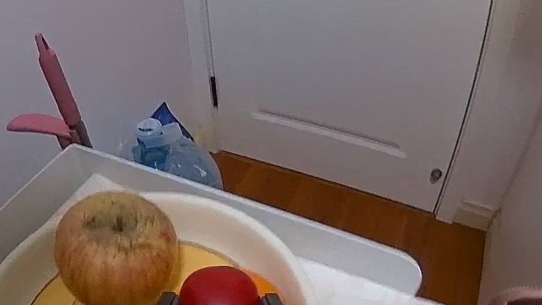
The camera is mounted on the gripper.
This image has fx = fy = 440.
[request] the brown fruit at pixel (115, 243) how wide
In cm, please. Round it. Number only.
[reply] 7
[request] How much distance separates the camera from the brown fruit at pixel (115, 243) (cm)? Round it. Number only.
[reply] 22
[request] What's the camera depth reading for the small red fruit at pixel (219, 301) (cm)? Round it. Number only.
[reply] 13
